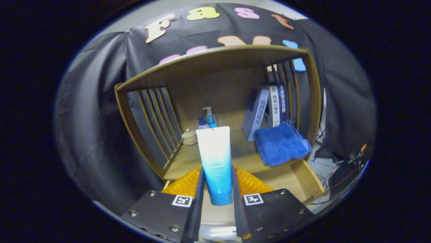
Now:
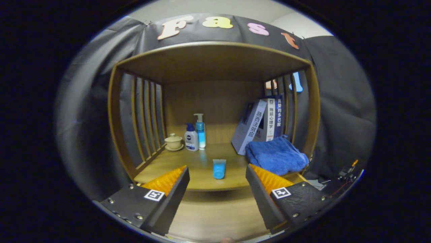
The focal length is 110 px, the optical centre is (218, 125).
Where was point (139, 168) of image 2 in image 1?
[165, 168]
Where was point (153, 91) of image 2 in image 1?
[159, 96]
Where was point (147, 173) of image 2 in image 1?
[173, 170]
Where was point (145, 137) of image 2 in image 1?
[165, 139]
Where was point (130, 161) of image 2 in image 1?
[157, 162]
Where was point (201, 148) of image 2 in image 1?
hidden
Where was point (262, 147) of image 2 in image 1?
[268, 134]
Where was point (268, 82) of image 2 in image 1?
[270, 67]
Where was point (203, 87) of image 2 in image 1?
[206, 81]
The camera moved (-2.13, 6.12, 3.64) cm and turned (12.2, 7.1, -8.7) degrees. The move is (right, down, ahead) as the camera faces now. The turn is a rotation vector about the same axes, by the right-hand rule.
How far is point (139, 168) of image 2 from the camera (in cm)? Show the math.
Match in image 1: (165, 168)
Lens distortion: too large to triangulate
Depth by eye ≈ 27.2 cm
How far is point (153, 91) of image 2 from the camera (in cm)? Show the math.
Match in image 1: (159, 96)
Lens distortion: too large to triangulate
Depth by eye ≈ 40.1 cm
